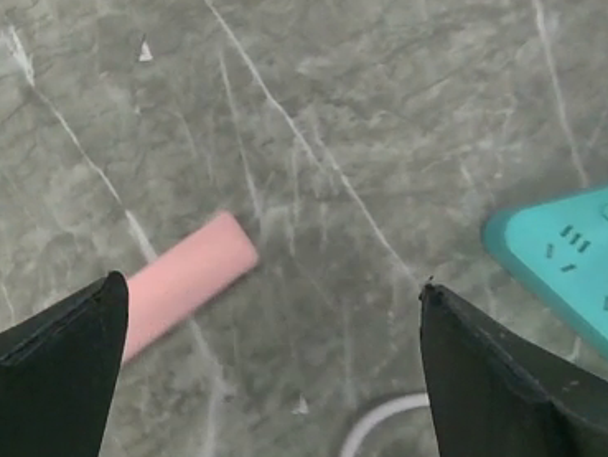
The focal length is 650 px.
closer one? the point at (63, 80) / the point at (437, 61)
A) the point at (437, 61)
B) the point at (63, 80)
B)
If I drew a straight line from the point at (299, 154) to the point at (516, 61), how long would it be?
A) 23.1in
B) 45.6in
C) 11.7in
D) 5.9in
D)
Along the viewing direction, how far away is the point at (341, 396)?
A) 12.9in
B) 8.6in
A)
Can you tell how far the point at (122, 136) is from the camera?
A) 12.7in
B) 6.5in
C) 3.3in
A)
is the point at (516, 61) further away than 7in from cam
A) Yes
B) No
A)
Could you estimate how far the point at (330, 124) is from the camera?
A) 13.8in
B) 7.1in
A)
